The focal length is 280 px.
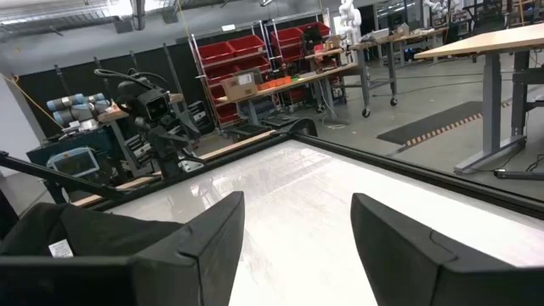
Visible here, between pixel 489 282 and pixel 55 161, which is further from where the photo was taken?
pixel 55 161

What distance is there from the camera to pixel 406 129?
260.0cm

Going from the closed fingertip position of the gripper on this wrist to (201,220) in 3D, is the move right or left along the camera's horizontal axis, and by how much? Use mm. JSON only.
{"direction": "left", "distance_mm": 31}

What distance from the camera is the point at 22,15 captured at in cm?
337.4

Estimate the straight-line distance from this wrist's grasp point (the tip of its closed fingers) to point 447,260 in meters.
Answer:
0.057

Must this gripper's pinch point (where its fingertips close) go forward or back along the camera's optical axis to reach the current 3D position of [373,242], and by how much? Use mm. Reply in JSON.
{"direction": "back", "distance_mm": 23}

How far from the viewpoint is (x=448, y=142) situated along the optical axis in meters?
2.153

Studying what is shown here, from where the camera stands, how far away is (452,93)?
3297mm

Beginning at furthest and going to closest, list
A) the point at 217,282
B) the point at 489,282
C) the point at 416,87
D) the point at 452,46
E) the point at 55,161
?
the point at 416,87 → the point at 55,161 → the point at 452,46 → the point at 217,282 → the point at 489,282

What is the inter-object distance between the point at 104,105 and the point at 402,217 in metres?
3.186

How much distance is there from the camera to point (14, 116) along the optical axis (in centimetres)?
345.8

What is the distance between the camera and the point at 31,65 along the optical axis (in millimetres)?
3484

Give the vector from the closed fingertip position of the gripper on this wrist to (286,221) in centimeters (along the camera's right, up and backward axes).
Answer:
(1.2, -9.2, -34.3)

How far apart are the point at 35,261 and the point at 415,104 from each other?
3.690 m

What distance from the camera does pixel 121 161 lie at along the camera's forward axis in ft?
8.472

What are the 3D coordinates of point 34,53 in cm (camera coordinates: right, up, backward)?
(-306.1, 128.5, -348.6)

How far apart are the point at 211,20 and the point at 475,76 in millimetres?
3831

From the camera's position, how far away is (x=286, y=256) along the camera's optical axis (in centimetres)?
37.6

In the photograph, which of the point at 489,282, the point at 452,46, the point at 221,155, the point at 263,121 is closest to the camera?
the point at 489,282

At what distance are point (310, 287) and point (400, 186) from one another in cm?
24.5

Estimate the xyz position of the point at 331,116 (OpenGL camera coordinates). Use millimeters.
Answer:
(768, 490, -3605)

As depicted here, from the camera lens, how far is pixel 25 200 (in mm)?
2847

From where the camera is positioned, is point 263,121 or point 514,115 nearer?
point 514,115

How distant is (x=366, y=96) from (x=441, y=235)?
3524mm

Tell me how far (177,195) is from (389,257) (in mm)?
646

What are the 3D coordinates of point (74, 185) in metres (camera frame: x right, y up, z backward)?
(-0.478, -0.076, -0.654)

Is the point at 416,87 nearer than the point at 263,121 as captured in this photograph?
No
